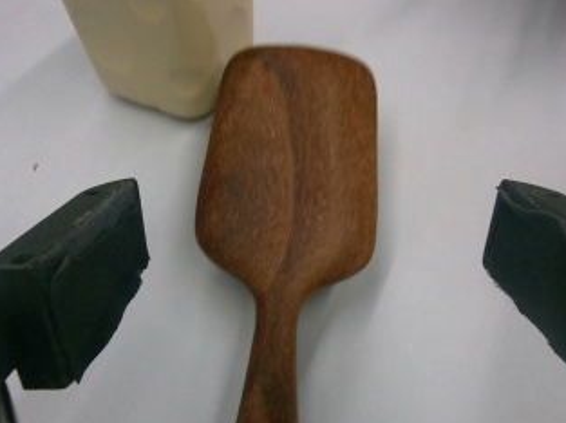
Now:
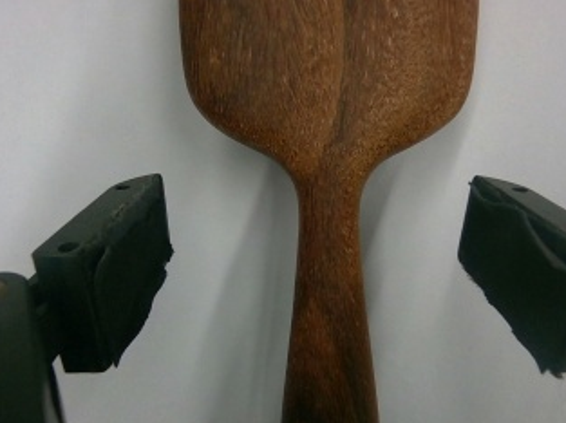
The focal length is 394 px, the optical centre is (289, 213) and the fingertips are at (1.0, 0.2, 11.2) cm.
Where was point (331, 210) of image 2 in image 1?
[276, 318]
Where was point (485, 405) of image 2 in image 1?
out of view
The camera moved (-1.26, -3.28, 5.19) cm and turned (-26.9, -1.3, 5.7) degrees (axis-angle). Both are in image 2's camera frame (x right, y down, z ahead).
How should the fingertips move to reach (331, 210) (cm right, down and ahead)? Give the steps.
In image 1: (276, 318)
Lens distortion: small
Corrected for the turn = (276, 318) rotated by (26.9, 1.3, -5.7) degrees = (286, 130)
Shift in y = 130 − 210 = -80 px
Pixels from centre = 130 − 213 = -83 px
Depth = (focal length × move down − pixels from centre × move ahead) ÷ shift = (394 × (-3.28) − (-83) × 5.19) ÷ (-80) = (-1292.32 − (-430.77)) ÷ (-80) = -861.55 ÷ (-80) = 10.8 cm
Right of the camera = (x − centre x) × depth ÷ focal length = (331 − 289) × 10.8 ÷ 394 = 1.2 cm
Down from the camera = (y − centre y) × depth ÷ focal length = (210 − 213) × 10.8 ÷ 394 = -0.1 cm
Offset = (right, down, depth) − fingertips = (1.2, -0.1, 10.8) − (1.0, 0.2, 11.2) = (0.2, -0.3, -0.4) cm
Between the fingers? yes
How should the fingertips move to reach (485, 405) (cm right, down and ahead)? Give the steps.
In image 1: out of view, so can't triangulate
Estimated depth ≈ 13.5 cm
Right of the camera = (x − centre x) × depth ÷ focal length = (485 − 289) × 13.5 ÷ 394 = 6.7 cm
Down from the camera = (y − centre y) × depth ÷ focal length = (405 − 213) × 13.5 ÷ 394 = 6.6 cm
Offset = (right, down, depth) − fingertips = (6.7, 6.6, 13.5) − (1.0, 0.2, 11.2) = (5.7, 6.4, 2.3) cm
Between the fingers? no
